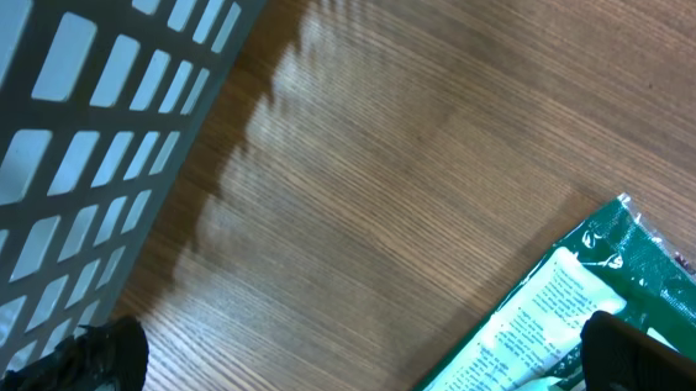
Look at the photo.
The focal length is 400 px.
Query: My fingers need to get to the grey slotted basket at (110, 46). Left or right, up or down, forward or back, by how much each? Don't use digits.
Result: Left ninety-three millimetres, up fifty-eight millimetres, forward seventy-eight millimetres.
